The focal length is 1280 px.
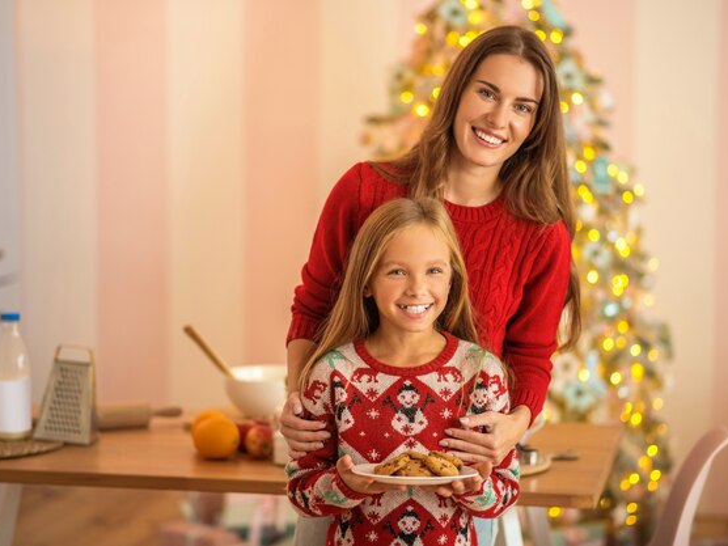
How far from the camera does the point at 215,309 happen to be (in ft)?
16.4

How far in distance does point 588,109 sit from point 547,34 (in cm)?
31

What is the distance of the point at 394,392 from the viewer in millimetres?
1805

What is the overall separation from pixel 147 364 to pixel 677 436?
206 cm

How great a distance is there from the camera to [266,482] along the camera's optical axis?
2352 millimetres

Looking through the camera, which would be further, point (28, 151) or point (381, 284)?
point (28, 151)

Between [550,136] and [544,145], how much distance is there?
20 millimetres

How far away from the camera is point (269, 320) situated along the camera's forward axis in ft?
16.3

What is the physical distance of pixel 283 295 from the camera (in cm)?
495

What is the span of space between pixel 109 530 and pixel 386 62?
1.94 m

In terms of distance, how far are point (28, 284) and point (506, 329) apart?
3.42 m

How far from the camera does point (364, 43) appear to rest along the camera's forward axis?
4774mm

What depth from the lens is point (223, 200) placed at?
4.95m

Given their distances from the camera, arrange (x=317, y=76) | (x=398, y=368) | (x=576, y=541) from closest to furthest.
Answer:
(x=398, y=368) < (x=576, y=541) < (x=317, y=76)

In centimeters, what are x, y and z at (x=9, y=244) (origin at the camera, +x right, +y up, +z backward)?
(-126, 10, -459)

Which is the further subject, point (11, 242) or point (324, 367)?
point (11, 242)

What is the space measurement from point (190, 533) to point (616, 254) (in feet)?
5.26

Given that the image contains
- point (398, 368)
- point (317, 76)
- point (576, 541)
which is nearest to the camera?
point (398, 368)

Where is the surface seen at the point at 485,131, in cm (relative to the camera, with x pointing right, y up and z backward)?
(19, 22, -197)

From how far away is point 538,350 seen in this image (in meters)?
2.06

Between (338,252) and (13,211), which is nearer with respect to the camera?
(338,252)

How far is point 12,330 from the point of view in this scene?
8.80 feet

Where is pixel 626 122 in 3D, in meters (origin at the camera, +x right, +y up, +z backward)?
(0.94, 0.54, -4.59)
